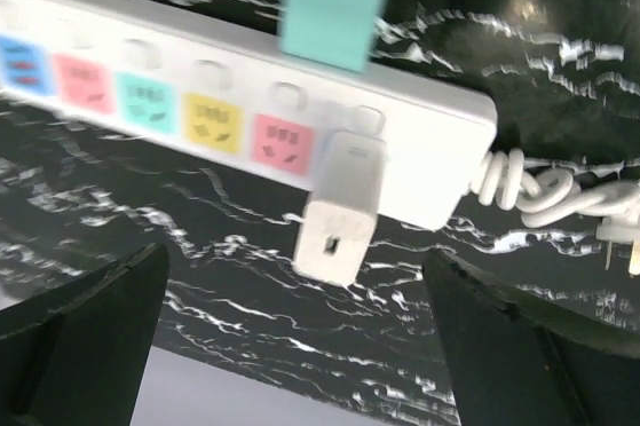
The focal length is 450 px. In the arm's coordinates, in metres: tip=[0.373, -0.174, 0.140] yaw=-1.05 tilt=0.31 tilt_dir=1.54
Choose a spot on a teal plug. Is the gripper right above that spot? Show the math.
Teal plug: pixel (329, 12)
Going straight down, the gripper lands at: (353, 112)
Gap right in the picture ~ -0.015 m
Gap up in the picture ~ 0.047 m
Picture right, in the arm's axes = (cos(yaw), sin(yaw)) = (cos(-1.05), sin(-1.05)) = (0.498, -0.867)
Picture up, in the arm's axes = (-sin(yaw), cos(yaw)) = (0.867, 0.498)
Move = gap right * picture right + gap up * picture up = -0.015 * (0.498, -0.867) + 0.047 * (0.867, 0.498) = (0.033, 0.036) m
Target = tip + move = (0.373, -0.174) + (0.033, 0.036) = (0.406, -0.138) m
Length of the move = sqrt(0.033**2 + 0.036**2) = 0.049 m
Lined up (within 0.02 m)? 0.049 >= 0.02, so no
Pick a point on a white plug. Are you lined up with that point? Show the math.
White plug: pixel (340, 208)
Going straight down, the gripper lands at: (353, 112)
Gap right in the picture ~ 0.007 m, ignoring height (the point only appears left of the landing spot because of the viewpoint)
Gap up in the picture ~ -0.017 m
Picture right, in the arm's axes = (cos(yaw), sin(yaw)) = (cos(-1.05), sin(-1.05)) = (0.498, -0.867)
Picture up, in the arm's axes = (-sin(yaw), cos(yaw)) = (0.867, 0.498)
Move = gap right * picture right + gap up * picture up = 0.007 * (0.498, -0.867) + (-0.017) * (0.867, 0.498) = (-0.011, -0.015) m
Target = tip + move = (0.373, -0.174) + (-0.011, -0.015) = (0.362, -0.189) m
Length of the move = sqrt((-0.011)**2 + (-0.015)**2) = 0.019 m
Lined up (within 0.02 m)? 0.019 < 0.02, so yes
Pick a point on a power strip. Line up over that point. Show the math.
Power strip: pixel (140, 83)
Going straight down, the gripper lands at: (353, 112)
Gap right in the picture ~ -0.122 m
Gap up in the picture ~ -0.002 m
Picture right, in the arm's axes = (cos(yaw), sin(yaw)) = (cos(-1.05), sin(-1.05)) = (0.498, -0.867)
Picture up, in the arm's axes = (-sin(yaw), cos(yaw)) = (0.867, 0.498)
Move = gap right * picture right + gap up * picture up = -0.122 * (0.498, -0.867) + (-0.002) * (0.867, 0.498) = (-0.062, 0.105) m
Target = tip + move = (0.373, -0.174) + (-0.062, 0.105) = (0.311, -0.069) m
Length of the move = sqrt((-0.062)**2 + 0.105**2) = 0.122 m
Already lined up (within 0.02 m)? 0.122 >= 0.02, so no
